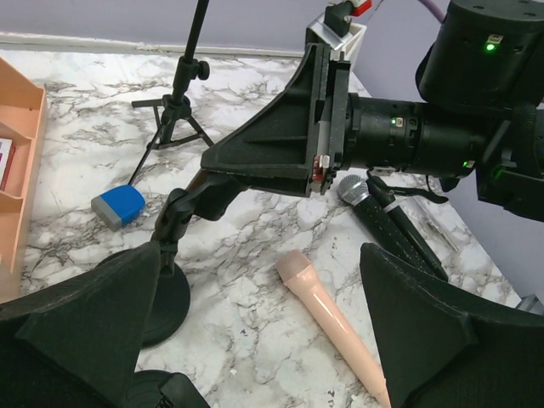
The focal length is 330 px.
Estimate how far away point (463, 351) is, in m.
0.067
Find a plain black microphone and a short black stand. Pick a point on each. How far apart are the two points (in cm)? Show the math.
Plain black microphone: at (354, 193), depth ≈ 57.5 cm
Short black stand: at (172, 295), depth ≈ 37.7 cm
Gap in the image plane ≈ 28.1 cm
Depth gap = 57.5 − 37.7 = 19.8 cm
Straight-line distance = √(gap in the image plane² + depth gap²) = √(28.1² + 19.8²) = 34.4 cm
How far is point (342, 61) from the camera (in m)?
0.237
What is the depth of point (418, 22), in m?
0.761
